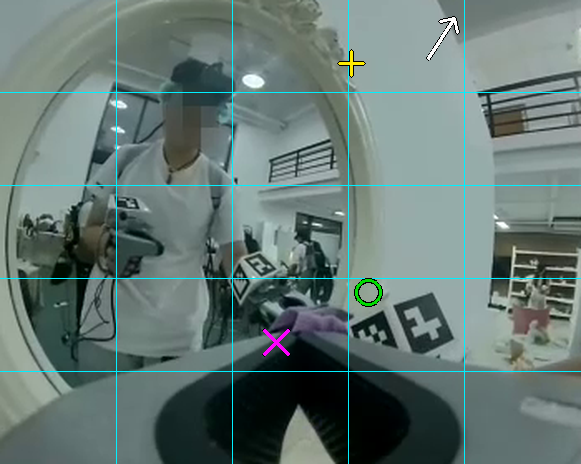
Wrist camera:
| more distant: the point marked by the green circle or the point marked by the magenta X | the point marked by the green circle |
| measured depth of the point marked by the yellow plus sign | 37.2 cm |
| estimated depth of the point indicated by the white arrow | 268.9 cm |
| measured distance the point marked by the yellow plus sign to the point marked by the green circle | 39.9 cm |
